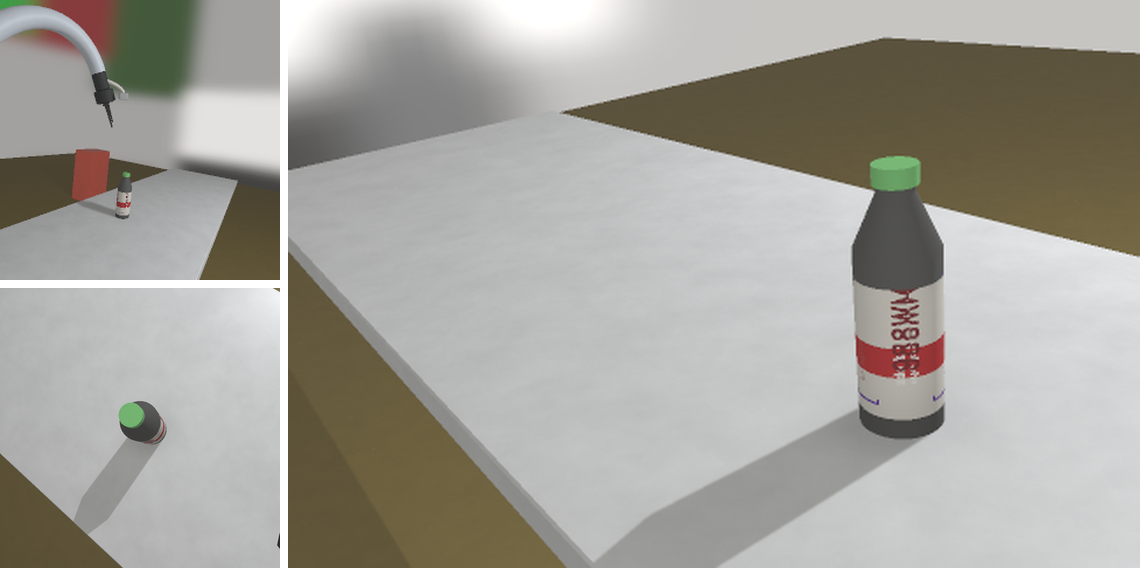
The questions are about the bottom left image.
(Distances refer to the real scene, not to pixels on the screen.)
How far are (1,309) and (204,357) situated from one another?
0.47m

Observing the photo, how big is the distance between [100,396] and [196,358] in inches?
8.04

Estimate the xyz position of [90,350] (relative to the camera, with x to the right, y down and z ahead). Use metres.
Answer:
(-0.103, -0.163, 0.514)

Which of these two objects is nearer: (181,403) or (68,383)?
(181,403)

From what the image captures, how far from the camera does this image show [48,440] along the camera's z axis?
51.0 cm

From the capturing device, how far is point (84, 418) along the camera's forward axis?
1.642 ft

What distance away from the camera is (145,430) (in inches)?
12.79

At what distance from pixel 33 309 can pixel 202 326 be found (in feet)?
1.22

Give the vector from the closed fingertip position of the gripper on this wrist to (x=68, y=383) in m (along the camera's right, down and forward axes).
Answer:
(-0.149, -0.133, 0.424)

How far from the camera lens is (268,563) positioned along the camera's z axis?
1.345ft

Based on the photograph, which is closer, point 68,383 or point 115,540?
point 115,540

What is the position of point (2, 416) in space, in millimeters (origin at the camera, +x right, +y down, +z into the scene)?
(-299, -25, 537)

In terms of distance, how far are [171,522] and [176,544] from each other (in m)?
0.04

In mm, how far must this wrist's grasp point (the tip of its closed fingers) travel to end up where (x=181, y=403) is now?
393

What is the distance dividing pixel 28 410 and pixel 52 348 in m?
0.14

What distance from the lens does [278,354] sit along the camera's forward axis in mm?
442

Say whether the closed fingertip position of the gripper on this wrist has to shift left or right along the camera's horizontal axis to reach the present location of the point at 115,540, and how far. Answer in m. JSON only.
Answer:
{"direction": "left", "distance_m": 0.045}

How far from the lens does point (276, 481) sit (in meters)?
0.42

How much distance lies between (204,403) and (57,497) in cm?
34.5

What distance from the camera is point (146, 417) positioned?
0.32 metres

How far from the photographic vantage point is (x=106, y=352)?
50.7 centimetres

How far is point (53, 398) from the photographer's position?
518mm

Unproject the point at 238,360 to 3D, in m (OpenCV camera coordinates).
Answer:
(0.185, -0.127, 0.455)
